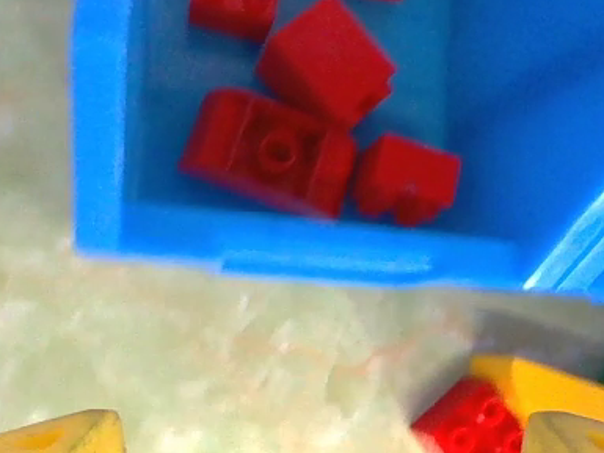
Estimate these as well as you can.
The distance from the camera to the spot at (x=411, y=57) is 27 centimetres.
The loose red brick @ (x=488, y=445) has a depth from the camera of 23 centimetres.
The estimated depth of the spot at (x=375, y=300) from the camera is 25 centimetres.
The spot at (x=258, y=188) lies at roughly 22 centimetres from the camera.
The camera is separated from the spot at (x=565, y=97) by 19 centimetres.
